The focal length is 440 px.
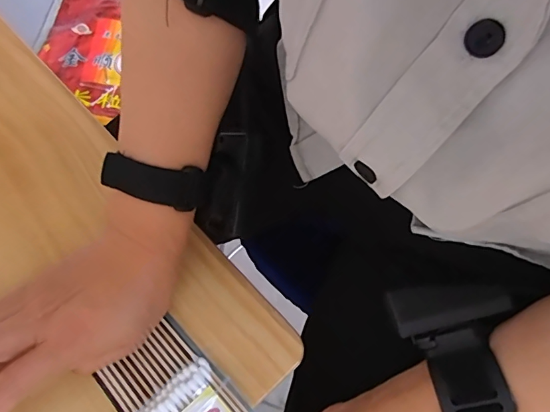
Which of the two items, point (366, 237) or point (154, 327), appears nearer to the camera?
point (154, 327)

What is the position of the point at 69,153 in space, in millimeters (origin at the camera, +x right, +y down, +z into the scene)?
(-168, -43, 351)

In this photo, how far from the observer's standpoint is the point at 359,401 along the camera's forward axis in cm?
27.9

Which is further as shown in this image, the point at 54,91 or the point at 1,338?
the point at 54,91

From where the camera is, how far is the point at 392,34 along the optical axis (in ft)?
0.54

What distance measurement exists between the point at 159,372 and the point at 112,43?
43.62 inches

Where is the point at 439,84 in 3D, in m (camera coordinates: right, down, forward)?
(0.061, -0.045, 0.172)

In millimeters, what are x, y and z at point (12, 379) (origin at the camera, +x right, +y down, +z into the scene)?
(-143, 94, 228)

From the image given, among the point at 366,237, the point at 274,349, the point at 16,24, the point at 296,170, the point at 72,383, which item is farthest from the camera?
the point at 16,24

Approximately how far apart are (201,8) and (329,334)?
0.29m

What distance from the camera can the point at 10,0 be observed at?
118.7cm

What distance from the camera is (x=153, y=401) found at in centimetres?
25.8

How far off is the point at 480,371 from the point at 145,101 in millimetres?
238

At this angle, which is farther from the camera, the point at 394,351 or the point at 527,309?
the point at 394,351

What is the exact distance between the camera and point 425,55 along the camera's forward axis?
16.9 cm

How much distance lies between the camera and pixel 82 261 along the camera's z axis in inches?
10.69

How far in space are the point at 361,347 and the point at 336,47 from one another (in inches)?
10.97

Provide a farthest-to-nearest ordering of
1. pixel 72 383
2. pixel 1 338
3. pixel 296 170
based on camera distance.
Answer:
pixel 296 170 > pixel 72 383 > pixel 1 338

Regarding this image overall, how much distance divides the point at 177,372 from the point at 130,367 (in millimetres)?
29

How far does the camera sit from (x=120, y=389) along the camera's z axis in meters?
0.26

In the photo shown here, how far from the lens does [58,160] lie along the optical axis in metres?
0.35

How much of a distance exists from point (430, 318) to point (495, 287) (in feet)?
0.14

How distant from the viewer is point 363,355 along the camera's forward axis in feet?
1.24
